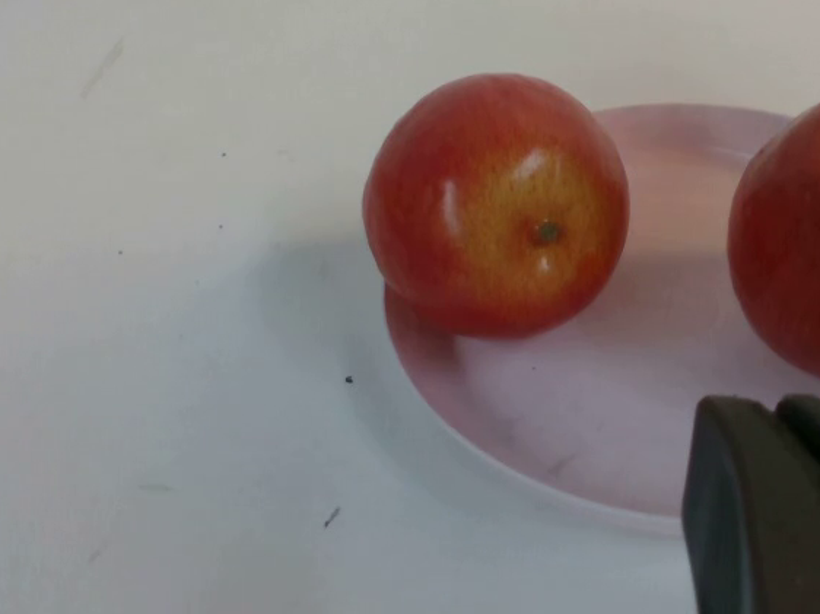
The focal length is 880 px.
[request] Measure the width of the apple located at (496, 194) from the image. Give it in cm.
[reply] 7.3cm.
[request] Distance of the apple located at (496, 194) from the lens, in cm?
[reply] 22.3cm.
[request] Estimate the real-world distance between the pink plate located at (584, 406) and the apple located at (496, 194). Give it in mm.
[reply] 82mm.
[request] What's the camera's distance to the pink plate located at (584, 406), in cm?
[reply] 26.9cm.
